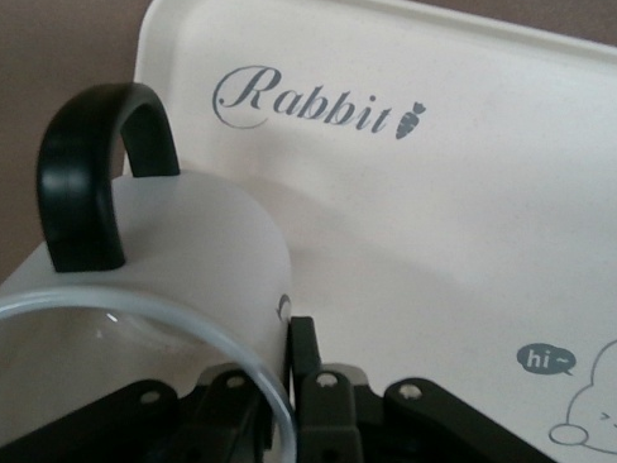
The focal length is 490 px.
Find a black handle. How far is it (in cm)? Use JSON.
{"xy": [75, 190], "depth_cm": 10.1}
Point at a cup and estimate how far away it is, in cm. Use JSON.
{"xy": [89, 321], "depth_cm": 18.6}
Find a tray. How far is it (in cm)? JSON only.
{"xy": [489, 192], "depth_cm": 20.9}
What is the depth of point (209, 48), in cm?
19.8
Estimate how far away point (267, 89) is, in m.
0.20
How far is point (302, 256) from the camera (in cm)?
21.7
